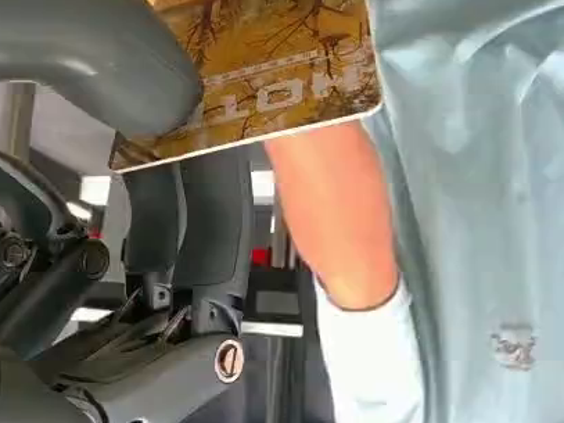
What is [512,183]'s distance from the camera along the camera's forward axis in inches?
23.43

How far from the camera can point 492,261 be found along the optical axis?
587 mm

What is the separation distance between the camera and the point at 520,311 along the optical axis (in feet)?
1.925

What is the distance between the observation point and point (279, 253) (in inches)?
54.31

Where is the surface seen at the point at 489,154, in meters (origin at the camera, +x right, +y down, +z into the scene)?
(0.190, -0.053, 0.599)

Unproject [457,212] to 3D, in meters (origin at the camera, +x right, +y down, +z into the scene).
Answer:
(0.160, 0.002, 0.589)

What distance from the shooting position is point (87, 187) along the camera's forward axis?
3.461 metres

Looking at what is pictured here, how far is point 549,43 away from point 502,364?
0.308 meters

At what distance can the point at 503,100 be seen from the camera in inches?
23.71

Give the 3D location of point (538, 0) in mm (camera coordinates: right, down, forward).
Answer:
(233, -195, 602)

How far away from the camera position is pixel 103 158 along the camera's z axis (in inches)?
123.58

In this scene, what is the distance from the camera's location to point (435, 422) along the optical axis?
1.887 feet

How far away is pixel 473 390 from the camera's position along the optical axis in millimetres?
576
